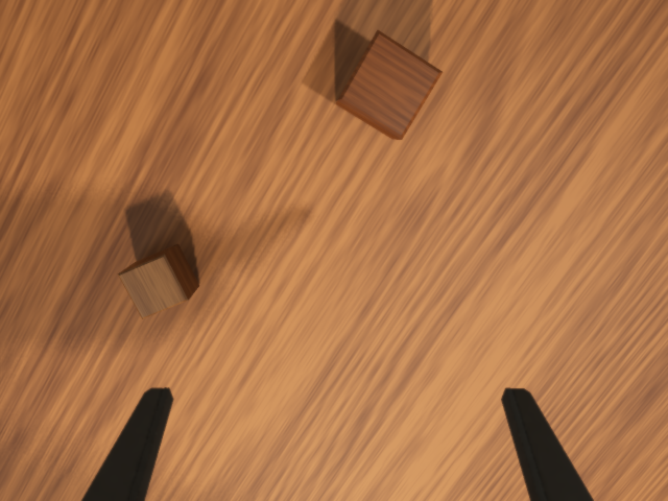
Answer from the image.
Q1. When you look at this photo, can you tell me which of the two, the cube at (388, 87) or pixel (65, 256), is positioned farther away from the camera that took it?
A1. Pixel (65, 256) is deeper.

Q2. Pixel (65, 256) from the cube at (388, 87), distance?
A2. approx 6.7 inches

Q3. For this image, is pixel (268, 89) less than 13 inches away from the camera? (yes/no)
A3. Yes

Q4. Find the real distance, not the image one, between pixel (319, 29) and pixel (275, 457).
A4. roughly 8.4 inches

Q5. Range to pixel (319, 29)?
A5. Depth: 8.5 inches.

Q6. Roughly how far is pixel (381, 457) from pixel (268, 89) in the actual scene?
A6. 7.7 inches

